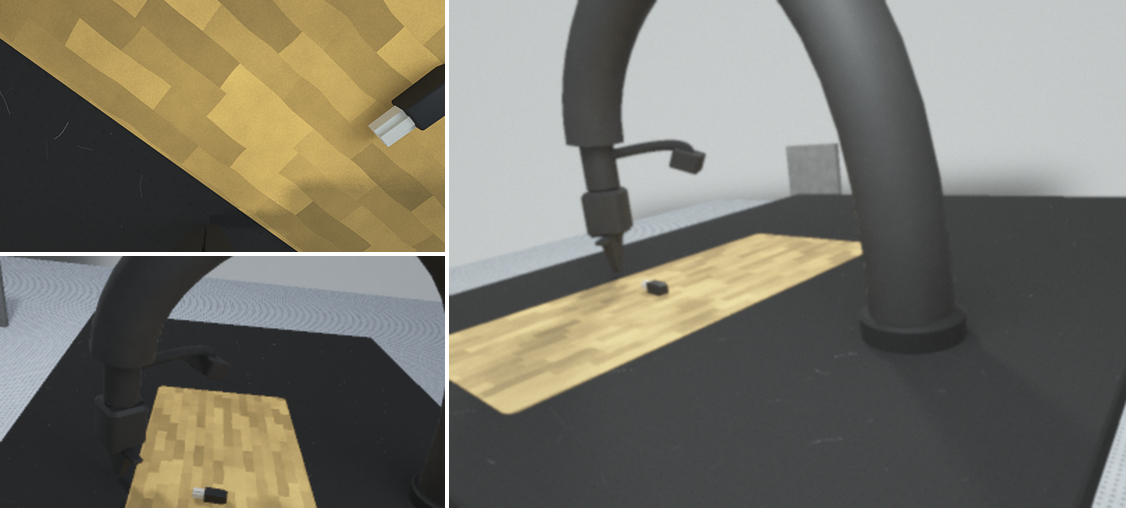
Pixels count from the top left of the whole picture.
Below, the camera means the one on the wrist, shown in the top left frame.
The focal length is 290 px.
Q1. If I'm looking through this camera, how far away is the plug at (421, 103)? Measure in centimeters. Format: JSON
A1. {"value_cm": 12.2}

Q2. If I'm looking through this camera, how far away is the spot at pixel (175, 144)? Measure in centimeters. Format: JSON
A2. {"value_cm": 15.1}

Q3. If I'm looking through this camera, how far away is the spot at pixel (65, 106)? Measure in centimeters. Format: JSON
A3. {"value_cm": 14.6}

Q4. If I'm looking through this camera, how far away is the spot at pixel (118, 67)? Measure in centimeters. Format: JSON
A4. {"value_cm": 13.7}

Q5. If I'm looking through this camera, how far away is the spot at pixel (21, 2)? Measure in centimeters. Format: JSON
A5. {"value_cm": 12.8}

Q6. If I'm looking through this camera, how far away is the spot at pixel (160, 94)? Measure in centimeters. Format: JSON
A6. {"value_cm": 14.1}

